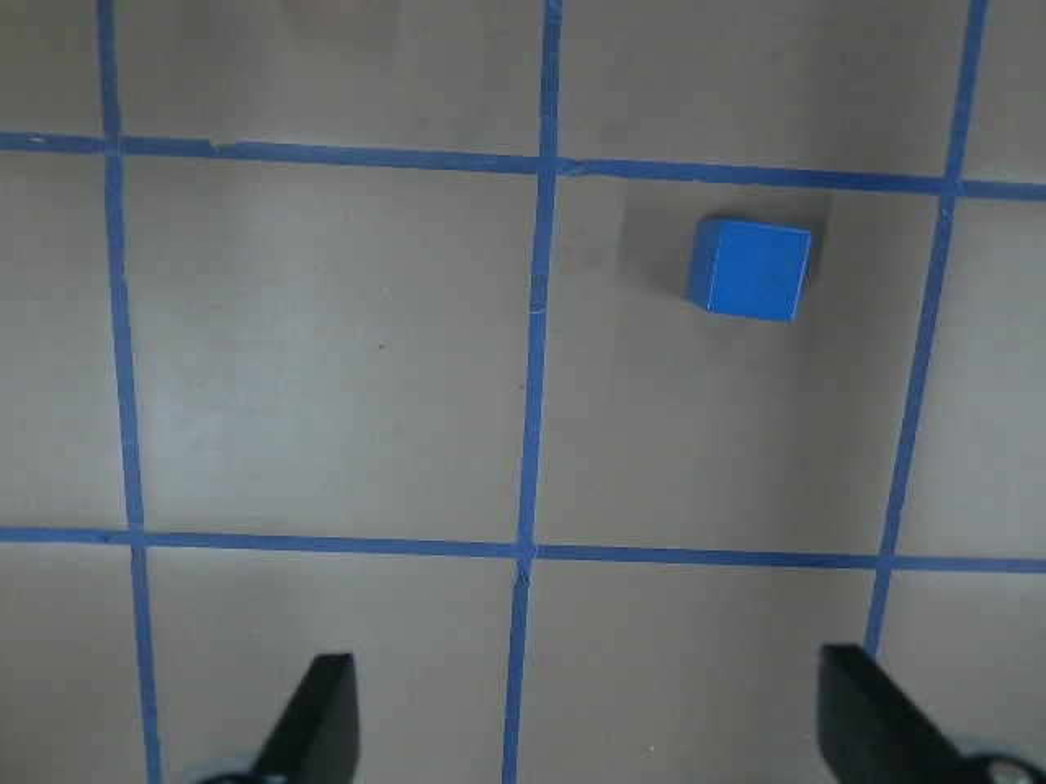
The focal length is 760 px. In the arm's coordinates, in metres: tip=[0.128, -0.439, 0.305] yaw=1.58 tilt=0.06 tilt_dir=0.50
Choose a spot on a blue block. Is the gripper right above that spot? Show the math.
Blue block: at (749, 265)
Going straight down, the gripper lands at: (532, 402)
Gap right in the image ≈ 0.116 m
Gap up in the image ≈ 0.082 m
Image right, in the arm's axes = (cos(yaw), sin(yaw)) = (cos(1.58), sin(1.58)) = (-0.009, 1.000)
Image up, in the arm's axes = (-sin(yaw), cos(yaw)) = (-1.000, -0.009)
Move = gap right · image right + gap up · image up = 0.116 · (-0.009, 1.000) + 0.082 · (-1.000, -0.009) = (-0.083, 0.115) m
Goal = tip + move = (0.128, -0.439) + (-0.083, 0.115) = (0.045, -0.324) m
Distance to move = √((-0.083)² + 0.115²) = 0.142 m
Lined up (within 0.02 m)? 0.142 ≥ 0.02, so no
